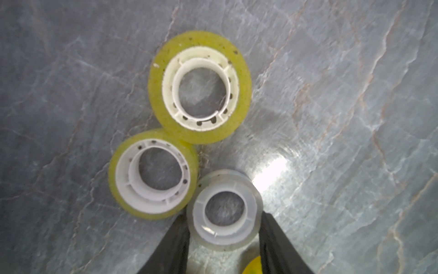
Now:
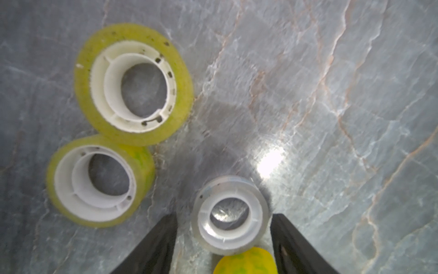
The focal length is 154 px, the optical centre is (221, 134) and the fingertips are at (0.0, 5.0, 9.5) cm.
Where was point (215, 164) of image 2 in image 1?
[255, 167]
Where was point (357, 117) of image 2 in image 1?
[390, 134]
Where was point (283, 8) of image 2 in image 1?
[331, 28]
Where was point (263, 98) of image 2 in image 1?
[306, 108]
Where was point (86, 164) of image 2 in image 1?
[139, 157]
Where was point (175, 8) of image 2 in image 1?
[235, 20]
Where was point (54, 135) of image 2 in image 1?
[109, 127]
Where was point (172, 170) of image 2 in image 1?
[215, 170]
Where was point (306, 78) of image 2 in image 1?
[347, 93]
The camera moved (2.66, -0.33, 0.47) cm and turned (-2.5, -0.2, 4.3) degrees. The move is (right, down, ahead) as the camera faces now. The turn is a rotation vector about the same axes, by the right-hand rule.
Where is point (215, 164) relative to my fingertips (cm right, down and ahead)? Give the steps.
Same point in image 1: (255, 167)
Lens distortion: small
Corrected for the turn = (255, 167) rotated by (2.5, 0.2, -4.3) degrees = (257, 157)
Parallax in x = 257 - 215 = 42 px
Pixels from centre = 257 - 221 = 36 px
Depth = (focal length · move right - pixels from centre · move ahead) / parallax = (154 · 2.66 - 36 · 0.47) / 42 = (409.64 - 16.92) / 42 = 392.72 / 42 = 9.4 cm
Right of the camera = (x - centre x) · depth / focal length = (215 - 221) · 9.4 / 154 = -0.4 cm
Down from the camera = (y - centre y) · depth / focal length = (164 - 134) · 9.4 / 154 = 1.8 cm
From the fingertips = (right, down, depth) - fingertips = (-0.4, 1.8, 9.4) - (0.0, 5.0, 9.5) = (-0.4, -3.2, -0.1) cm
Would closing now pinch that exact spot? no
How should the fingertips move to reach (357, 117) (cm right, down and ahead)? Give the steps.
Same point in image 1: (390, 134)
Lens distortion: small
Corrected for the turn = (390, 134) rotated by (2.5, 0.2, -4.3) degrees = (391, 114)
Parallax in x = 391 - 357 = 34 px
Pixels from centre = 391 - 221 = 170 px
Depth = (focal length · move right - pixels from centre · move ahead) / parallax = (154 · 2.66 - 170 · 0.47) / 34 = (409.64 - 79.9) / 34 = 329.74 / 34 = 9.7 cm
Right of the camera = (x - centre x) · depth / focal length = (357 - 221) · 9.7 / 154 = 8.6 cm
Down from the camera = (y - centre y) · depth / focal length = (117 - 134) · 9.7 / 154 = -1.1 cm
From the fingertips = (right, down, depth) - fingertips = (8.6, -1.1, 9.7) - (0.0, 5.0, 9.5) = (8.6, -6.1, 0.2) cm
Would closing now pinch that exact spot? no
